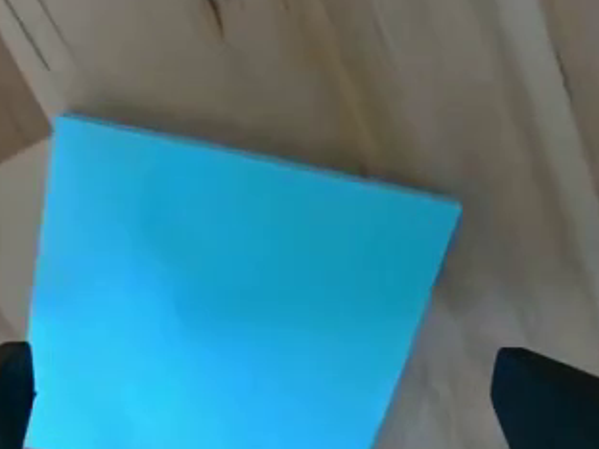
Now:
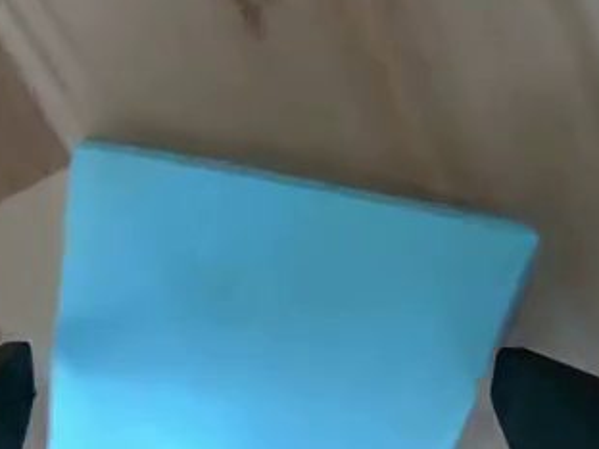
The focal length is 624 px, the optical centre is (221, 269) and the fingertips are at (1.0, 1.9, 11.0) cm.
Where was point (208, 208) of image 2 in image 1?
[174, 175]
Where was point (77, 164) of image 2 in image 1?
[58, 135]
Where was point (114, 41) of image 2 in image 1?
[93, 24]
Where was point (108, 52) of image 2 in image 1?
[88, 34]
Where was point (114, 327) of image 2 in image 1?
[88, 285]
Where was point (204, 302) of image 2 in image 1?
[168, 262]
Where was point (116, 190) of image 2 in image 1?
[94, 162]
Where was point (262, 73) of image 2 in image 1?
[222, 58]
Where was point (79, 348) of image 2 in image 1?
[60, 310]
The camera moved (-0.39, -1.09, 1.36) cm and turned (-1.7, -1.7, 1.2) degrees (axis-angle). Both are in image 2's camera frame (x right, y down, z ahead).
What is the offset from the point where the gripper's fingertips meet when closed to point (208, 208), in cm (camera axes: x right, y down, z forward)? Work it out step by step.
Match in image 1: (174, 175)
Lens distortion: small
With the camera's turn undone = (174, 175) rotated by (1.7, 1.7, -1.2) degrees = (190, 157)
Shift in y = 157 − 208 = -51 px
Pixels from centre = 157 − 269 = -112 px
Depth = (focal length × move down − pixels from centre × move ahead) / shift = (624 × (-1.09) − (-112) × 1.36) / (-51) = (-680.16 − (-152.32)) / (-51) = -527.84 / (-51) = 10.3 cm
Right of the camera = (x − centre x) × depth / focal length = (208 − 221) × 10.3 / 624 = -0.2 cm
Down from the camera = (y − centre y) × depth / focal length = (208 − 269) × 10.3 / 624 = -1.0 cm
Offset = (right, down, depth) − fingertips = (-0.2, -1.0, 10.3) − (1.0, 1.9, 11.0) = (-1.2, -2.9, -0.7) cm
Is that point where the fingertips would close? no
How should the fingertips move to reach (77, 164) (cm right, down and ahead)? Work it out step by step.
Match in image 1: (58, 135)
Lens distortion: small
With the camera's turn undone = (58, 135) rotated by (1.7, 1.7, -1.2) degrees = (74, 120)
Shift in y = 120 − 164 = -44 px
Pixels from centre = 120 − 269 = -149 px
Depth = (focal length × move down − pixels from centre × move ahead) / shift = (624 × (-1.09) − (-149) × 1.36) / (-44) = (-680.16 − (-202.64)) / (-44) = -477.52 / (-44) = 10.9 cm
Right of the camera = (x − centre x) × depth / focal length = (77 − 221) × 10.9 / 624 = -2.5 cm
Down from the camera = (y − centre y) × depth / focal length = (164 − 269) × 10.9 / 624 = -1.8 cm
Offset = (right, down, depth) − fingertips = (-2.5, -1.8, 10.9) − (1.0, 1.9, 11.0) = (-3.5, -3.7, -0.1) cm
Is that point where the fingertips would close? no
